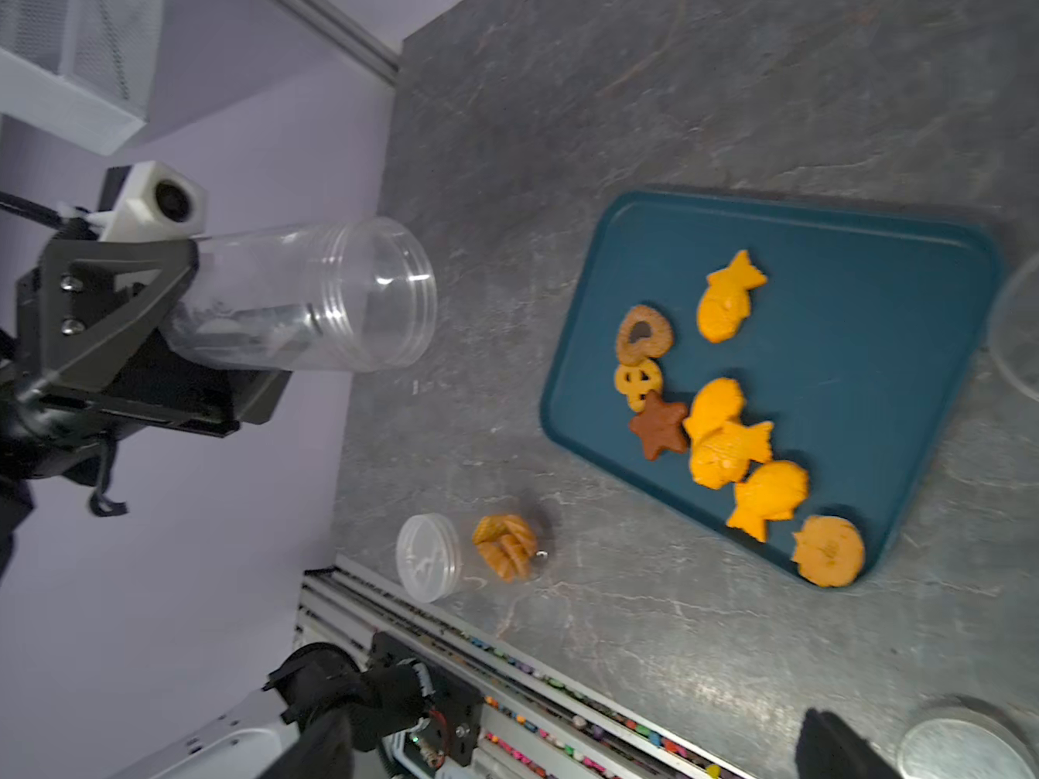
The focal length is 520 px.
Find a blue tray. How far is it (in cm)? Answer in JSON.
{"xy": [846, 355], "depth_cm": 34.4}
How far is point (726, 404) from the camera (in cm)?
37.3
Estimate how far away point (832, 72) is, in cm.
37.2
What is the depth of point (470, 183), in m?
0.627
